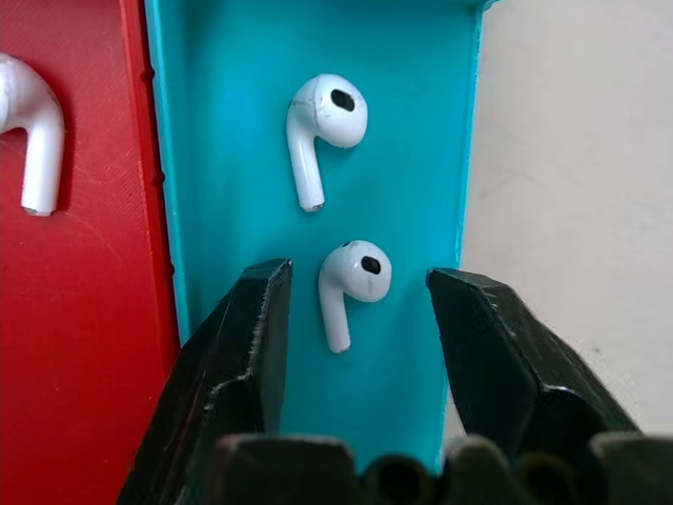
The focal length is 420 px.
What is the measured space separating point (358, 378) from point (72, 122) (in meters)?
0.091

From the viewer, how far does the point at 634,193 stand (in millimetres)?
136

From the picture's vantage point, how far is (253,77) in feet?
0.311

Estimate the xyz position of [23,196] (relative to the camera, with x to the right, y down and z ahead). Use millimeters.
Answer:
(-63, -11, 84)

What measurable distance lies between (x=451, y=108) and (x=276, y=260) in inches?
2.38

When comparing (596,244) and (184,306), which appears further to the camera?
(596,244)

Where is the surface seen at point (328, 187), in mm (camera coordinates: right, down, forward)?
(0, -15, 102)

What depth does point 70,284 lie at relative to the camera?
9.3 centimetres

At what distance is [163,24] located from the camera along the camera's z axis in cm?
7.4

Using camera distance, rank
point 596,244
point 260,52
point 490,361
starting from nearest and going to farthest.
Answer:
point 490,361, point 260,52, point 596,244

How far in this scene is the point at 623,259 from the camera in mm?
140

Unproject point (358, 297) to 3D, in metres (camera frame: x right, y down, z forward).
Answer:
(0.007, 0.011, 0.099)

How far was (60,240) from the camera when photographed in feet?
0.297

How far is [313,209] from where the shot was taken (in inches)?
3.92

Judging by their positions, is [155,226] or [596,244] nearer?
[155,226]

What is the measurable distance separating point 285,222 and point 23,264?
2.32 inches

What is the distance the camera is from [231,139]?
95 mm

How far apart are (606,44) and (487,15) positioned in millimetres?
41

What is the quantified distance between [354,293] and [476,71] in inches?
2.58

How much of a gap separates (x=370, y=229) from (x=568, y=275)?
7.6 cm

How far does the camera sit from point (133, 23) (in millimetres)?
74

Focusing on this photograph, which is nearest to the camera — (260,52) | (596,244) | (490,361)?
(490,361)

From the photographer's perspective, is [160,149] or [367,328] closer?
[160,149]
